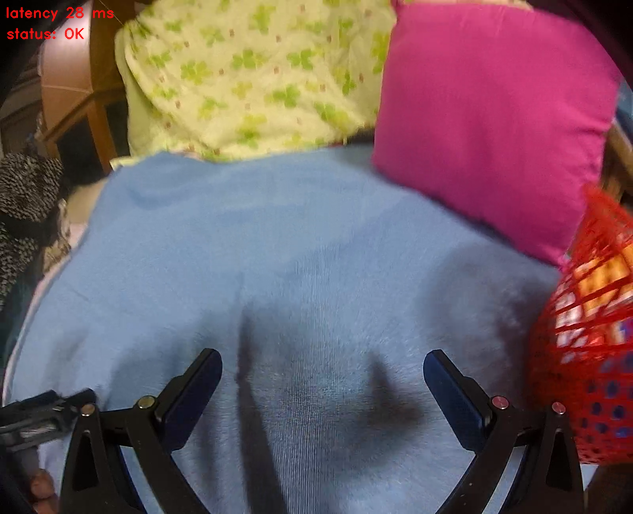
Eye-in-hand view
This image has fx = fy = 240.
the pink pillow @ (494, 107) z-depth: 15.7 cm
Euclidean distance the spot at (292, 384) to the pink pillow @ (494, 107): 32.4 cm
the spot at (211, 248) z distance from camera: 27.0 cm
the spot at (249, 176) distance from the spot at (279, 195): 12.8 cm
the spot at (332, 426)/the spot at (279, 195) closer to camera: The spot at (332, 426)
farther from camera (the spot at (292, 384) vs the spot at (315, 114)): The spot at (315, 114)
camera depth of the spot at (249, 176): 42.3 cm
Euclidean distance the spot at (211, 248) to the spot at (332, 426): 23.4 cm
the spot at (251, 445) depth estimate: 12.3 cm
